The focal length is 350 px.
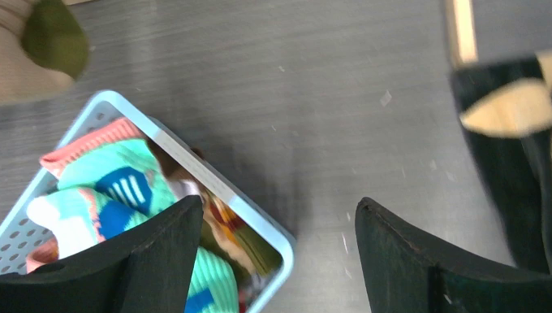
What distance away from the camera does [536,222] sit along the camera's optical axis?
0.898ft

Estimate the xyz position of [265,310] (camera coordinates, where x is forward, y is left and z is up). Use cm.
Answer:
(33.0, 1.0, -14.6)

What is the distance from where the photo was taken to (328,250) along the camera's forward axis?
0.32 meters

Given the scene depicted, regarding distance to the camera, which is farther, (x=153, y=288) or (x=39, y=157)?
(x=39, y=157)

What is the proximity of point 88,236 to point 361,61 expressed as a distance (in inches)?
10.55

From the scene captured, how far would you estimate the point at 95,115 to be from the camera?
0.29 metres

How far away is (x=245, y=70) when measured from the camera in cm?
34.5

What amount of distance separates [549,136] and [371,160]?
13.8 centimetres

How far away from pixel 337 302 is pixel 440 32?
10.18 inches

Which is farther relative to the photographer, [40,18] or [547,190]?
[547,190]

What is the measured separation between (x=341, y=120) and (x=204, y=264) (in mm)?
172

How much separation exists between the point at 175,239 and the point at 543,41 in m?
0.34

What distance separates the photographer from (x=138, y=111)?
27.4 centimetres

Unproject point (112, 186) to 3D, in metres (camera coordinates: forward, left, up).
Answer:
(0.275, 0.127, -0.023)

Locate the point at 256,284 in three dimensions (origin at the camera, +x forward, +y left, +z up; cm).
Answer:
(26.3, 1.4, -9.7)

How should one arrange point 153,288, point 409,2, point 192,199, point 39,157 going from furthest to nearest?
point 39,157 → point 409,2 → point 192,199 → point 153,288

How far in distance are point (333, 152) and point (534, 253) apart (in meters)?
0.18

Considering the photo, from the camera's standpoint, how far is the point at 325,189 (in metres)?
0.32

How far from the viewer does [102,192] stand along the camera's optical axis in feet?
0.91

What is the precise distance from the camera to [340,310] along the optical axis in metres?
0.32

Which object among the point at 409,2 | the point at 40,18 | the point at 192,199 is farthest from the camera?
the point at 409,2

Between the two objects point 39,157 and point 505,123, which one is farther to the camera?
point 39,157

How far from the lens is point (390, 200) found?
0.31 meters
